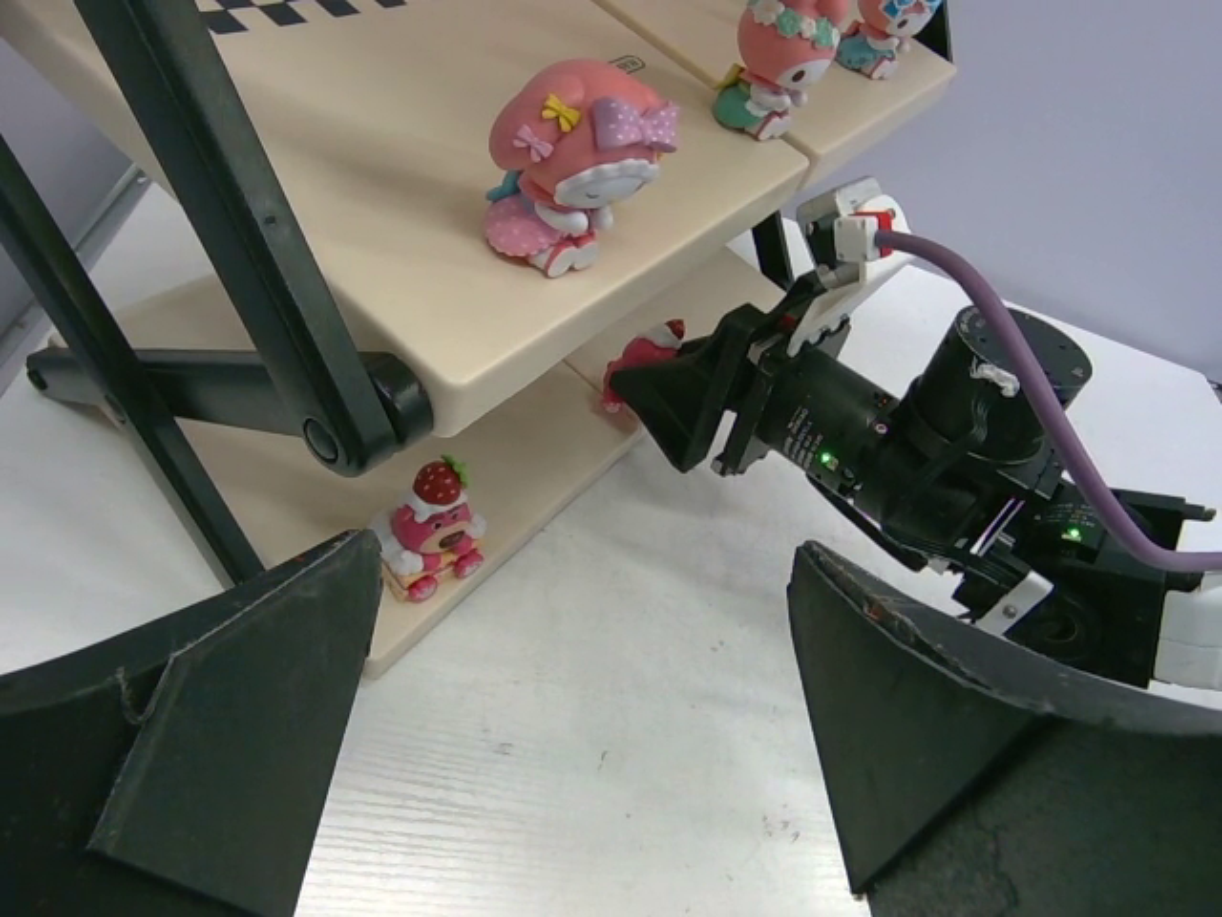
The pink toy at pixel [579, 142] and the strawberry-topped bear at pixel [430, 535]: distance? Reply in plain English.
Roughly 0.206 metres.
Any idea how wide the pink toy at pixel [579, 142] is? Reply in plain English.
Somewhere near 0.039 metres.
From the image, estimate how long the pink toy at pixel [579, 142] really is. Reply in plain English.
That's around 0.060 metres.
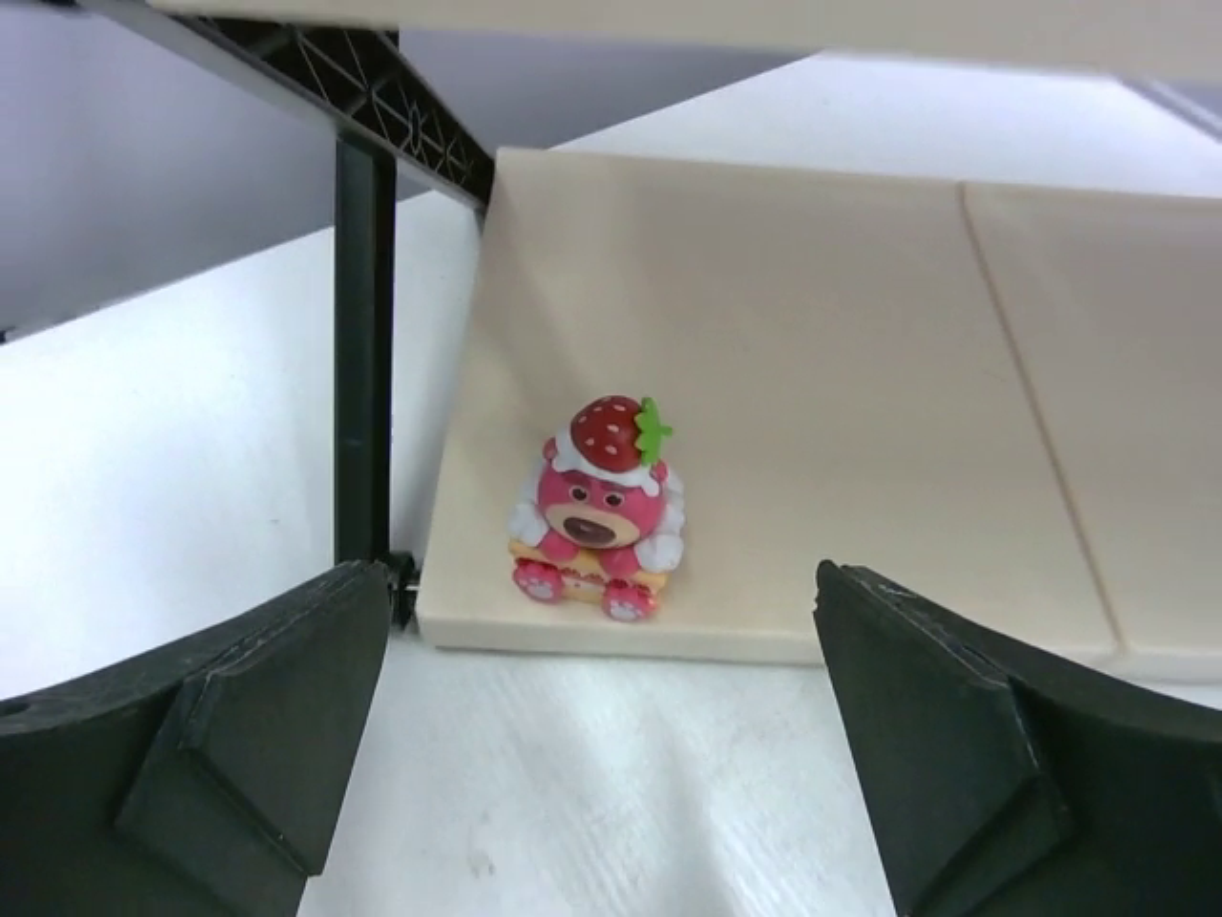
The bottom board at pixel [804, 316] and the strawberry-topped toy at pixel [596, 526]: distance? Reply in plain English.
Roughly 0.154 metres.
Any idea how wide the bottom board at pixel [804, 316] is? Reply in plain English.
Somewhere near 0.224 metres.
